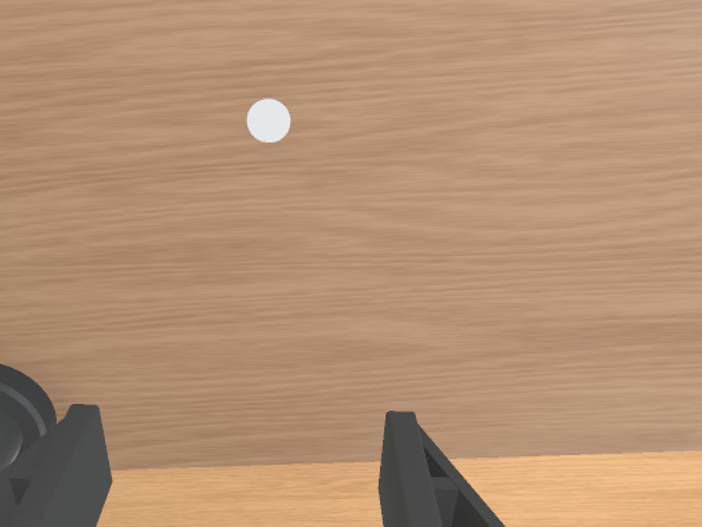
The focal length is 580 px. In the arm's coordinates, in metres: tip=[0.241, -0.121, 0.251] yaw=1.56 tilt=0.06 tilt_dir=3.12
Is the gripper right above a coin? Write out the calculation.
Coin: pixel (268, 121)
Where the gripper would land: (284, 141)
Error right in the picture ≈ -0.009 m
Error up in the picture ≈ 0.013 m
Picture right, in the arm's axes = (cos(yaw), sin(yaw)) = (cos(1.56), sin(1.56)) = (0.011, 1.000)
Picture up, in the arm's axes = (-sin(yaw), cos(yaw)) = (-1.000, 0.011)
Move = error right × picture right + error up × picture up = -0.009 × (0.011, 1.000) + 0.013 × (-1.000, 0.011) = (-0.013, -0.009) m
Goal = tip + move = (0.241, -0.121) + (-0.013, -0.009) = (0.228, -0.130) m
Length of the move = √((-0.013)² + (-0.009)²) = 0.016 m
Lined up (within 0.02 m)? 0.016 < 0.02, so yes
